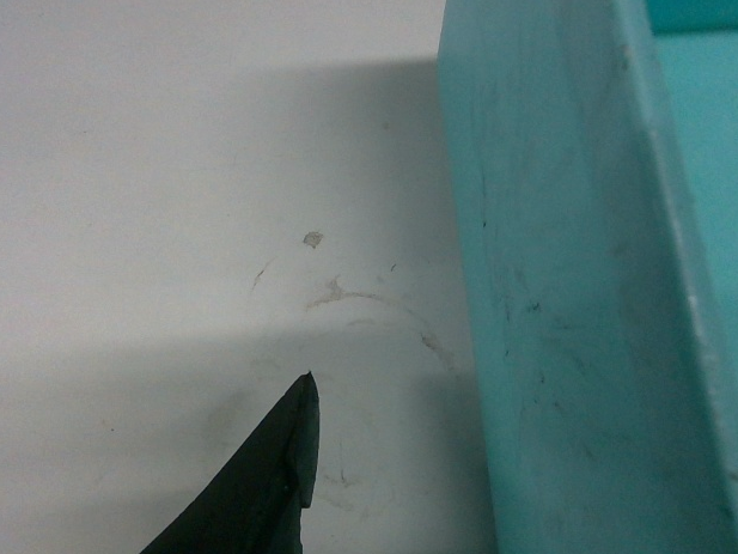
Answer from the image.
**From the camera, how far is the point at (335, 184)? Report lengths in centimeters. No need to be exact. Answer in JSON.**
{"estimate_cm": 15}

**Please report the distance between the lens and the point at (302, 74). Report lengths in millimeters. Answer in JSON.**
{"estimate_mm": 161}

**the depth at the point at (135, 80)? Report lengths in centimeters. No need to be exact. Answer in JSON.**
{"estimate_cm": 16}

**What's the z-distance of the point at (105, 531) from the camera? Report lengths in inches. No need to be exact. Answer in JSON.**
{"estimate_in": 5}

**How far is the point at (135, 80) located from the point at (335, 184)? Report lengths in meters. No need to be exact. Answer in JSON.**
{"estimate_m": 0.07}

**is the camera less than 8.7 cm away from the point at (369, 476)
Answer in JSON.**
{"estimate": false}

